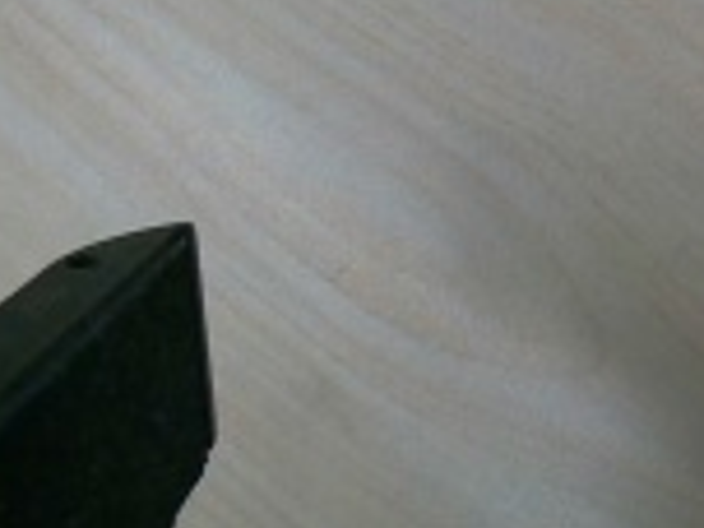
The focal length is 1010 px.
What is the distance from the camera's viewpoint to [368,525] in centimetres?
15.0

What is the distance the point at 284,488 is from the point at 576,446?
0.04 meters

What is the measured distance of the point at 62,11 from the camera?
0.552 feet

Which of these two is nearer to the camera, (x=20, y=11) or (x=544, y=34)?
(x=544, y=34)

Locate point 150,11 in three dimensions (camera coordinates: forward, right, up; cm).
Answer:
(16.1, -3.0, 3.9)

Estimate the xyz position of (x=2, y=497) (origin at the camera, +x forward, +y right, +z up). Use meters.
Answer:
(0.069, -0.021, -0.014)

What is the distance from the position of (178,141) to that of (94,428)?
87mm

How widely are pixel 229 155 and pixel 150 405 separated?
0.241 feet

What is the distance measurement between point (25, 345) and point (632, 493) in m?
0.08

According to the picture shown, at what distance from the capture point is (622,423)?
13.1cm

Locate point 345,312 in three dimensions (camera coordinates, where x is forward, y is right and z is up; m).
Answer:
(0.149, 0.000, -0.007)

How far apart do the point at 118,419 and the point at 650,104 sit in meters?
0.08

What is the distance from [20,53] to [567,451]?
0.11m

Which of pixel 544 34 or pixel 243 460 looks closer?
pixel 544 34

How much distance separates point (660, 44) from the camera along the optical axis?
0.410ft

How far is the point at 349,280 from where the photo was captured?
0.15 metres

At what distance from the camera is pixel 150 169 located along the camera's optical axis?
0.16m

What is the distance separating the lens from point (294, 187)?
0.15 m

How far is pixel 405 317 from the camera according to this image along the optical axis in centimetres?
14.5

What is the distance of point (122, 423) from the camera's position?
3.29 inches
